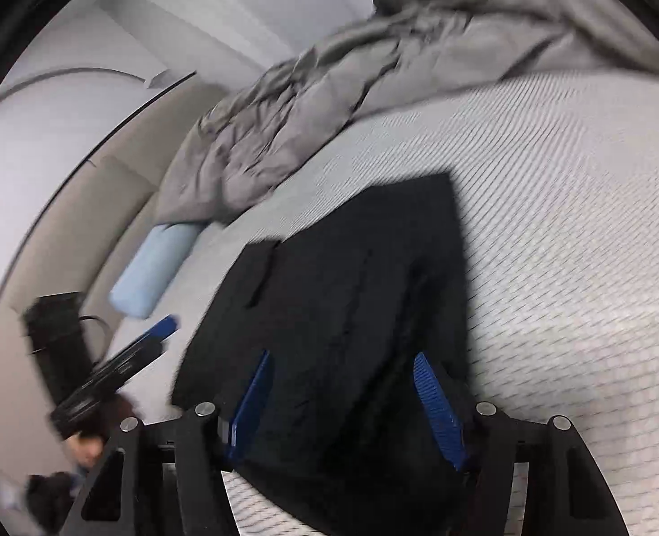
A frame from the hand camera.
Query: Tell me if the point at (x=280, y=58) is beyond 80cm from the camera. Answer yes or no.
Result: Yes.
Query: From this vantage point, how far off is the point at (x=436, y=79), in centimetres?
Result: 39.4cm.
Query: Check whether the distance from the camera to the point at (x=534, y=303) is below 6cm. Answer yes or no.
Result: No.
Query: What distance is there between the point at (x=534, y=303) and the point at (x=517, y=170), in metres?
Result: 0.134m.
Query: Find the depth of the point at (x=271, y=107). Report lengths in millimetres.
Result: 771mm.
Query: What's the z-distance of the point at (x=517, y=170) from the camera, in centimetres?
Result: 19.4cm.
